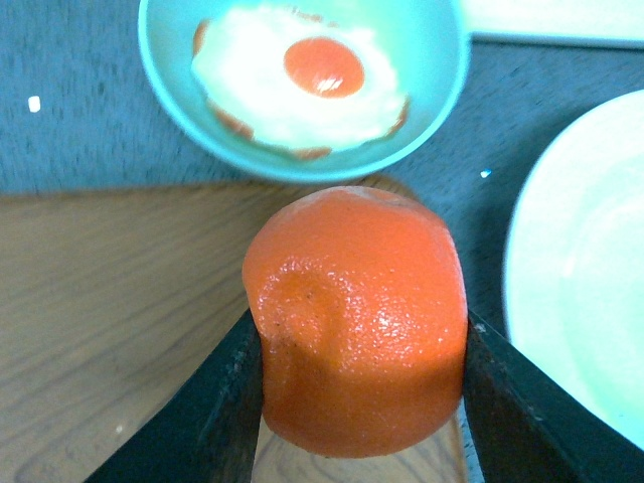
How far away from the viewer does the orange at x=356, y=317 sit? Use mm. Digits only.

83

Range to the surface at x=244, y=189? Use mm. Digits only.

184

